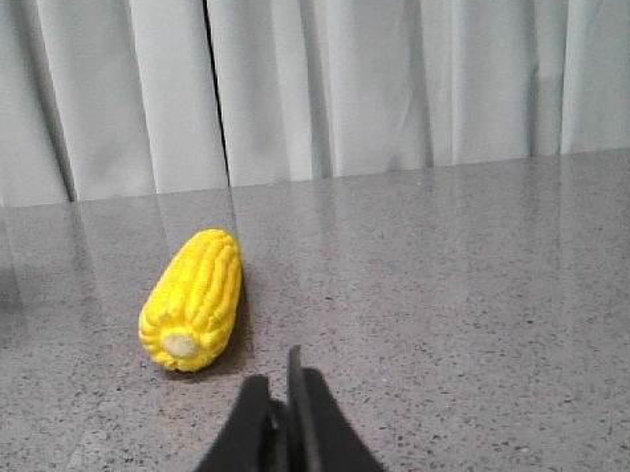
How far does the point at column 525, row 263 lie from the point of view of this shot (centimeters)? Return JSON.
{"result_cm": 47.4}
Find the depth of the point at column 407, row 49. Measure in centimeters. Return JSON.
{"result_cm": 74.0}
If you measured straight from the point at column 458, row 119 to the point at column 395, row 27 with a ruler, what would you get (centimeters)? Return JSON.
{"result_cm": 12.8}
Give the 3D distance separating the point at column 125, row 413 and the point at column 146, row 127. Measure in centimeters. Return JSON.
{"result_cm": 50.9}
